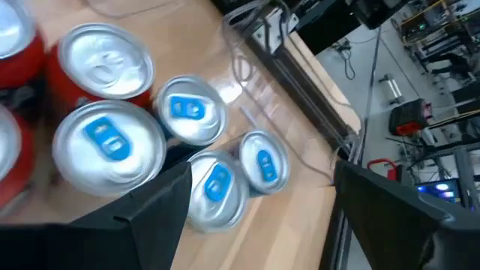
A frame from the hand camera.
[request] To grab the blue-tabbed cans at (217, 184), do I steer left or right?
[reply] left
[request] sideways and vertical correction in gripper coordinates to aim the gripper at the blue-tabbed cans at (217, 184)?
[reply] 2.5 cm to the left, then 3.1 cm down
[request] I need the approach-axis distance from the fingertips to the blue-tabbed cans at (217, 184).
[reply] approx. 4.3 cm
